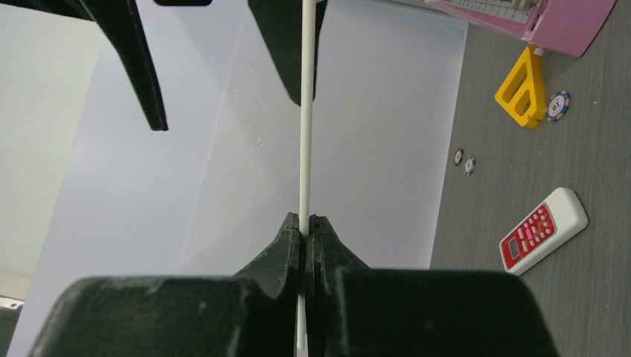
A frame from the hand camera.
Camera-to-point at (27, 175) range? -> Approx. 0.84 metres.
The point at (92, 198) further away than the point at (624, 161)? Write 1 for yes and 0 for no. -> 1
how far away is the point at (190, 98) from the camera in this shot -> Approx. 0.81 metres.
